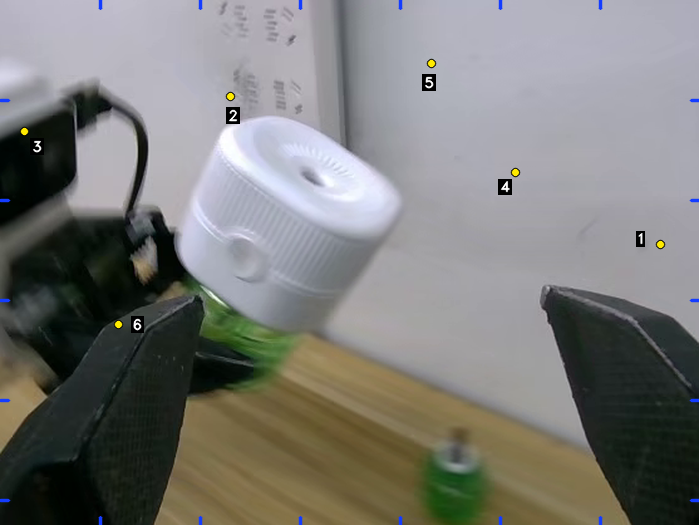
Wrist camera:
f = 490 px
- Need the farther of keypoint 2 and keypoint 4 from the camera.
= keypoint 2
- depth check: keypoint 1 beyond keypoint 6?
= yep
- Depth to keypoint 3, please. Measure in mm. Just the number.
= 152
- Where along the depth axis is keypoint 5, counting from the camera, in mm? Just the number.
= 272
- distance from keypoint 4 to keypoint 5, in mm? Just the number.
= 77
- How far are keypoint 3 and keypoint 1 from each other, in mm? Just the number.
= 287
